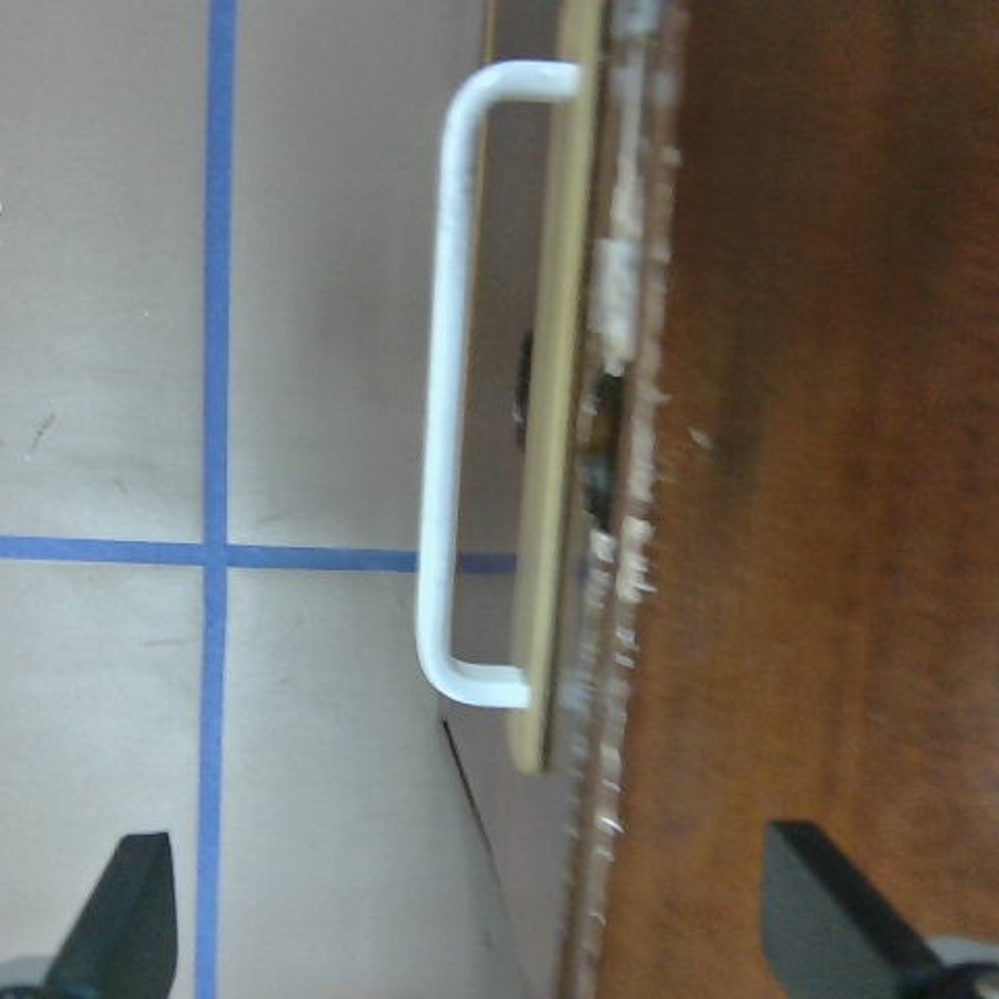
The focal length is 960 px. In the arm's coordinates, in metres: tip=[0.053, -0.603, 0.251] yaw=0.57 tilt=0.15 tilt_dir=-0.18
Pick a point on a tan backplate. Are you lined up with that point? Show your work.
Tan backplate: pixel (552, 417)
Going straight down, the gripper lands at: (349, 507)
Gap right in the image ≈ 0.038 m
Gap up in the image ≈ 0.061 m
Image right, in the arm's axes = (cos(yaw), sin(yaw)) = (cos(0.57), sin(0.57)) = (0.842, 0.540)
Image up, in the arm's axes = (-sin(yaw), cos(yaw)) = (-0.540, 0.842)
Move = gap right × image right + gap up × image up = 0.038 × (0.842, 0.540) + 0.061 × (-0.540, 0.842) = (-0.001, 0.072) m
New position = tip + move = (0.053, -0.603) + (-0.001, 0.072) = (0.052, -0.531) m
Distance to move = √((-0.001)² + 0.072²) = 0.072 m
Lined up (within 0.02 m)? 0.072 ≥ 0.02, so no
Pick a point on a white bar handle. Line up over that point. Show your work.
White bar handle: pixel (438, 417)
Going straight down, the gripper lands at: (349, 507)
Gap right in the image ≈ 0.016 m
Gap up in the image ≈ 0.057 m
Image right, in the arm's axes = (cos(yaw), sin(yaw)) = (cos(0.57), sin(0.57)) = (0.842, 0.540)
Image up, in the arm's axes = (-sin(yaw), cos(yaw)) = (-0.540, 0.842)
Move = gap right × image right + gap up × image up = 0.016 × (0.842, 0.540) + 0.057 × (-0.540, 0.842) = (-0.017, 0.057) m
New position = tip + move = (0.053, -0.603) + (-0.017, 0.057) = (0.036, -0.546) m
Distance to move = √((-0.017)² + 0.057²) = 0.059 m
Already lined up (within 0.02 m)? 0.059 ≥ 0.02, so no
